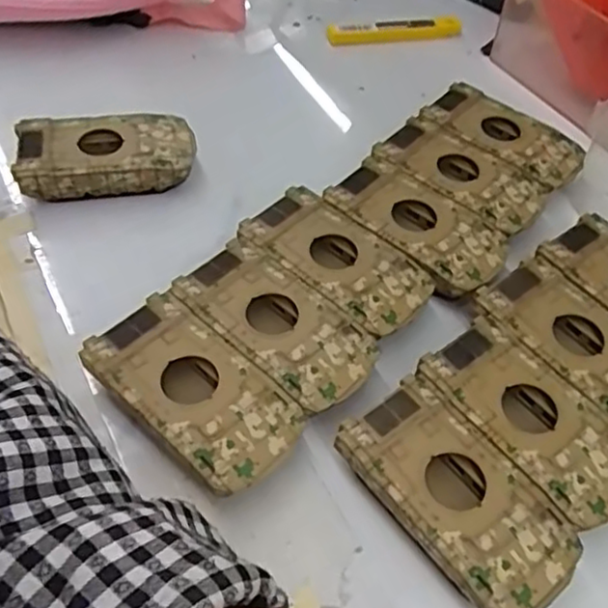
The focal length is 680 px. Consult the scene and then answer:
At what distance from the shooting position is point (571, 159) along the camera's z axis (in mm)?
404

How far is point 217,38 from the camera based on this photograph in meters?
0.532

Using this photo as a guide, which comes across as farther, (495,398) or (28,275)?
(28,275)

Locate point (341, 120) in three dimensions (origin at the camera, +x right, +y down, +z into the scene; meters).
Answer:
(0.039, -0.194, 0.713)

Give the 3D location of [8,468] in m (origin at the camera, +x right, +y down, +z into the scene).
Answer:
(-0.089, 0.049, 0.202)

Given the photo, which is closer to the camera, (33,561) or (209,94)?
(33,561)

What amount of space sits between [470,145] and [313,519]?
242 millimetres

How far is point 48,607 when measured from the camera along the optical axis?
0.164 meters

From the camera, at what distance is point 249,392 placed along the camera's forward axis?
28.6 centimetres

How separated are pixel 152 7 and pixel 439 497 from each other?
0.396 meters

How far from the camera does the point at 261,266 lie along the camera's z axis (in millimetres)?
330

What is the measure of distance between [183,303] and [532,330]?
16.4 centimetres

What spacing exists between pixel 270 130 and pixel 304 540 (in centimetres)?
50.1

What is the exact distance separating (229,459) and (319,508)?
0.045 metres

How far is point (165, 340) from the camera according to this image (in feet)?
0.985

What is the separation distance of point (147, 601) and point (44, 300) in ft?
0.698

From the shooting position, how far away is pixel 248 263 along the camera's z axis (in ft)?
1.083

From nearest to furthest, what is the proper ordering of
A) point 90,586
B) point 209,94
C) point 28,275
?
point 90,586 < point 28,275 < point 209,94

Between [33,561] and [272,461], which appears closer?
[33,561]

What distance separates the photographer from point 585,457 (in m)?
0.279

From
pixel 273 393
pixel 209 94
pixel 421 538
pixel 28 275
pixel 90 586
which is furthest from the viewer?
pixel 209 94

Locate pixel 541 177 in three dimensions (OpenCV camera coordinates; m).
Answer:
(0.138, -0.074, 0.394)

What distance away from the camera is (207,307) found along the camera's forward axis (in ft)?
1.027
